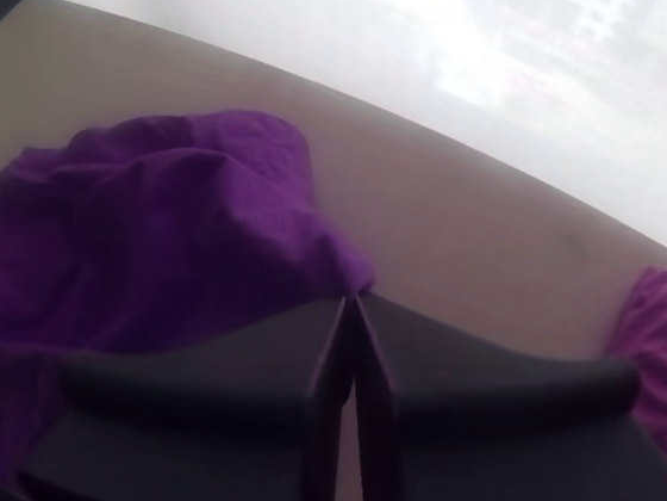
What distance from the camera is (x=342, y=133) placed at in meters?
0.326

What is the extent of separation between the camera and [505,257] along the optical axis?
280 millimetres

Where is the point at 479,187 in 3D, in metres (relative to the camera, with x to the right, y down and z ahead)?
(0.114, -0.047, 0.303)

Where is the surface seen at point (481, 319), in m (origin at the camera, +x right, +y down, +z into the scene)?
(0.100, 0.049, 0.266)

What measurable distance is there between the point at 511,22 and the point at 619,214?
34.2cm

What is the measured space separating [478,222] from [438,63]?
299 millimetres

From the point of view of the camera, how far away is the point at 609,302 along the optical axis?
260 millimetres

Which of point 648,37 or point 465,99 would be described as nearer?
point 648,37

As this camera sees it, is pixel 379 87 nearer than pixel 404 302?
No

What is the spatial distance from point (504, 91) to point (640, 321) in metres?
0.357

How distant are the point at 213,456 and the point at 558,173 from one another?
0.609 metres

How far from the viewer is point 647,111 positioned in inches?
14.51

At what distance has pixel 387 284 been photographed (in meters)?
0.278

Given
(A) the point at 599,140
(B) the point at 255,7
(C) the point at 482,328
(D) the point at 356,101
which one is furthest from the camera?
(B) the point at 255,7

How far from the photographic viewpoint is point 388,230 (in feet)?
0.963

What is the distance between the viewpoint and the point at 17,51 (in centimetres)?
41.6

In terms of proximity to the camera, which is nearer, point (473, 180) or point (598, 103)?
point (473, 180)

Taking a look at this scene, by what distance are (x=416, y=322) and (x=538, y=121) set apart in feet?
1.674

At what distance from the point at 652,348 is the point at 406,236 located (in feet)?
0.651

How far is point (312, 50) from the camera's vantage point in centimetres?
57.5

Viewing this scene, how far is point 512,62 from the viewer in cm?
42.9

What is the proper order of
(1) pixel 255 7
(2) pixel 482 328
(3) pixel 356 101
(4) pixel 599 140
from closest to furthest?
1. (2) pixel 482 328
2. (3) pixel 356 101
3. (4) pixel 599 140
4. (1) pixel 255 7

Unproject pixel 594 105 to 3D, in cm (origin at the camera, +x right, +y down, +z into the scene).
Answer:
(32.4, -16.9, 40.7)
